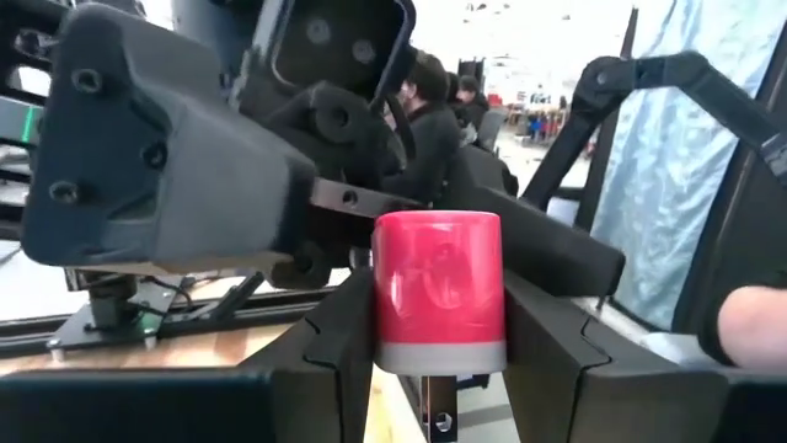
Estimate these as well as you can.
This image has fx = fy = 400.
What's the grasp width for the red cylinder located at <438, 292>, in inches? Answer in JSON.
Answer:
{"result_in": 1.1}
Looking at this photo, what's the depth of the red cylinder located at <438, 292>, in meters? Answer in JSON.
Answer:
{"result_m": 0.084}
